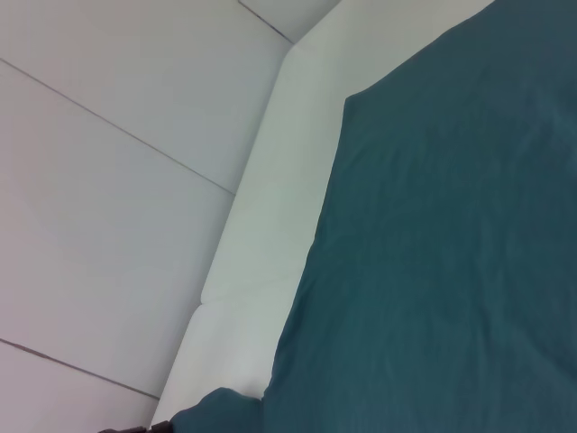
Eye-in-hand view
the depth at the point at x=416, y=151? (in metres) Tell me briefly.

0.58 m or so.

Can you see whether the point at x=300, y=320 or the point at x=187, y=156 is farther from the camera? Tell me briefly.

It would be the point at x=187, y=156.

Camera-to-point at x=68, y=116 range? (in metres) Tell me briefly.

Depth: 0.90 m.

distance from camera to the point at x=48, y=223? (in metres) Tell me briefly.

The depth is 0.85 m.

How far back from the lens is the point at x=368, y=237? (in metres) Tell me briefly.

Around 0.58 m.

